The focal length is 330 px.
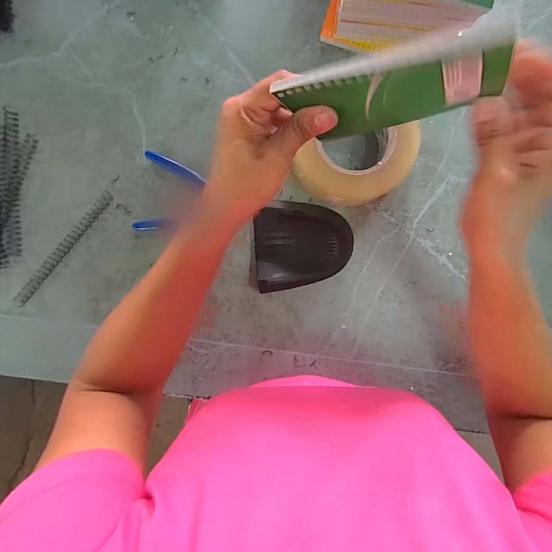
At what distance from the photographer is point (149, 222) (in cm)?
37.5

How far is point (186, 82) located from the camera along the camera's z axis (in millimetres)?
368

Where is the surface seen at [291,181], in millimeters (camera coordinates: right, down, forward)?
(19, -110, 368)

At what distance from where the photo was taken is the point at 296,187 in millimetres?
369

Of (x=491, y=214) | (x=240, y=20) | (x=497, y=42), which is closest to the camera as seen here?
(x=497, y=42)

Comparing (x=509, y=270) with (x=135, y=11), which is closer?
(x=509, y=270)

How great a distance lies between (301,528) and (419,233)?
0.982 feet

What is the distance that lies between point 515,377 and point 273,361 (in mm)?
236

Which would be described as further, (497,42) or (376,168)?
(376,168)

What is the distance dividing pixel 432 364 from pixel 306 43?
0.402m

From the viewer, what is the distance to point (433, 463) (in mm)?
220

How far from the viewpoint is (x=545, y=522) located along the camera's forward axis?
0.684 ft

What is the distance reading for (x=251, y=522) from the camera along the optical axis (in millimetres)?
190

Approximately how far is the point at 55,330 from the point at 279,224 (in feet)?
0.937

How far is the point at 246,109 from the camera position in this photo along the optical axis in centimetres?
20.6

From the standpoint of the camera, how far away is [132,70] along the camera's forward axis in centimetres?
36.7

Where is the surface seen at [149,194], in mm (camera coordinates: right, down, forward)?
(-142, -95, 379)

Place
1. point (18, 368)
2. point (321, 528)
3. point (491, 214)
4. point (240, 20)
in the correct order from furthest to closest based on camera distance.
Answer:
point (18, 368)
point (240, 20)
point (491, 214)
point (321, 528)

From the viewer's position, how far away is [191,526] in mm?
188

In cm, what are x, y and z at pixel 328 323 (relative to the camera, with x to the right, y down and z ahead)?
(6.2, 5.3, 38.2)

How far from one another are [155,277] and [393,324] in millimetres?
260

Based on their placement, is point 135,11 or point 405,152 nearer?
point 405,152

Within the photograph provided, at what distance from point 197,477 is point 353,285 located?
0.238 meters
